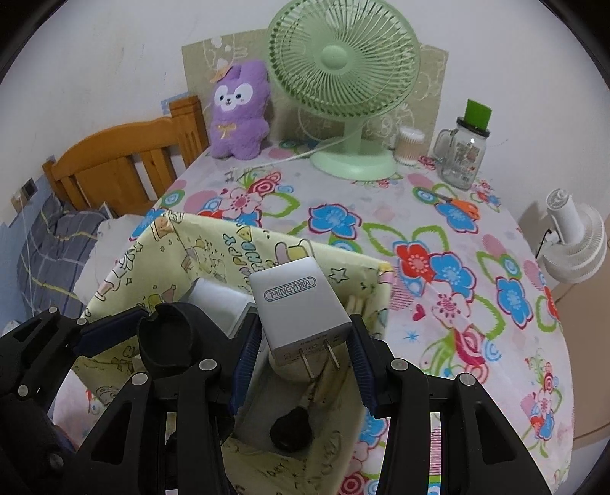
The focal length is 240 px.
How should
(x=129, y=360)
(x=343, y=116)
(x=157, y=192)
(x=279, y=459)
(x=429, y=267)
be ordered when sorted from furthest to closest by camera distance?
(x=157, y=192) > (x=343, y=116) > (x=429, y=267) > (x=129, y=360) > (x=279, y=459)

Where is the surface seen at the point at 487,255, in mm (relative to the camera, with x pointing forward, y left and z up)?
(275, -277, 8)

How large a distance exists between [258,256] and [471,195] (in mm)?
451

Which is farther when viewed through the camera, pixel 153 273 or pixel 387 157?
pixel 387 157

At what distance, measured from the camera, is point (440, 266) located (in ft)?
0.86

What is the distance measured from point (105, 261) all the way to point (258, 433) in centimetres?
44.7

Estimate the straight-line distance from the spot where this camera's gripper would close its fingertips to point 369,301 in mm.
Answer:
44

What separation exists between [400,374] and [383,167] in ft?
1.31

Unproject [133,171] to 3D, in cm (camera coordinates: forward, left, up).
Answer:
(58.1, 55.7, 29.4)

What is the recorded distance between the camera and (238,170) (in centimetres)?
41.8

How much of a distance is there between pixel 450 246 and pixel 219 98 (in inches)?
19.62

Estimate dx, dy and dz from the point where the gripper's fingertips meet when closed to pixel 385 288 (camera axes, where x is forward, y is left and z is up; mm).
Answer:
(4, -47, 20)

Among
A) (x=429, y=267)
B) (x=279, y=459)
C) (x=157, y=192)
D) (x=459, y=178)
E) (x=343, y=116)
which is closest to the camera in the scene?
(x=279, y=459)

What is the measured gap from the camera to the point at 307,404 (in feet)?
0.54

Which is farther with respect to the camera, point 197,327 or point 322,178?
point 322,178

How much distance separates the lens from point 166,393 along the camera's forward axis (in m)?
0.06

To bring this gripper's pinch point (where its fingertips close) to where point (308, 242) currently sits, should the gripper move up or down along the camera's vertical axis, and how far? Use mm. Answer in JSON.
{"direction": "up", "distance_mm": 48}

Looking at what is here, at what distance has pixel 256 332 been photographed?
0.347ft

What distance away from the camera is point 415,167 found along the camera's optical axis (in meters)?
0.43

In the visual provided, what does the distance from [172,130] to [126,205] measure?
411 mm

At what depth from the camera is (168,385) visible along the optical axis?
6.6cm

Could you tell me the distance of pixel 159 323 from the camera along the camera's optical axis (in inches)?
4.76

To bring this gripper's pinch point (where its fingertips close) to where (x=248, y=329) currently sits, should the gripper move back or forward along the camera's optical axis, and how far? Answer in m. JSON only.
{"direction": "back", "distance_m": 0.028}

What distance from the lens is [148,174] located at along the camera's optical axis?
0.57m

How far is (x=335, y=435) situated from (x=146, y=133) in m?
0.72

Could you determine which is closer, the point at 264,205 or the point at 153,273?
the point at 153,273

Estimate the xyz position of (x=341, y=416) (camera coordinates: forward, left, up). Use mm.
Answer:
(99, -19, -78)
